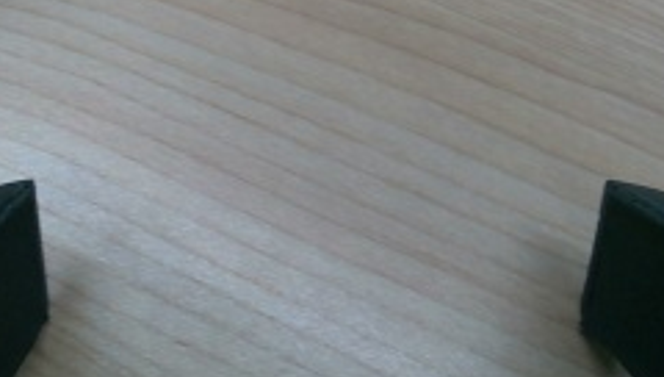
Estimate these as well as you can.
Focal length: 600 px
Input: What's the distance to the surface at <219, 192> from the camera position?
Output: The surface at <219, 192> sits about 10.8 centimetres away.
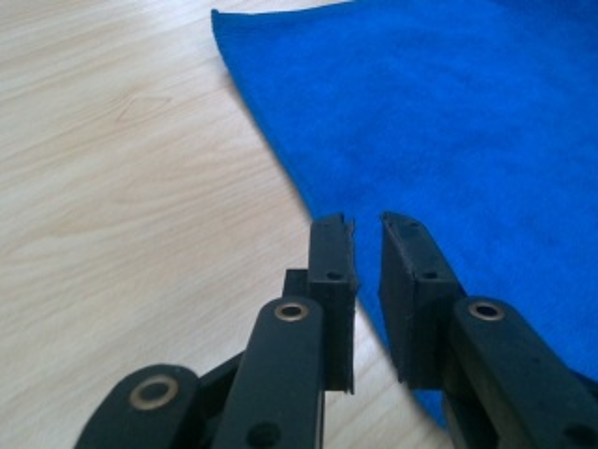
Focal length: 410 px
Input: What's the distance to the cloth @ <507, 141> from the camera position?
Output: The cloth @ <507, 141> sits about 21.9 centimetres away.
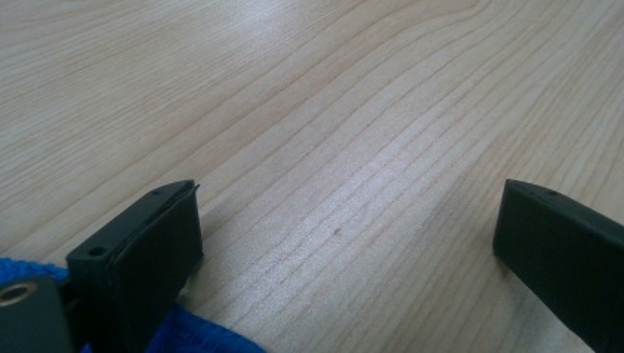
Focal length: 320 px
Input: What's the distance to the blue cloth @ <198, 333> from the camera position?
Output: The blue cloth @ <198, 333> sits about 7.9 centimetres away.
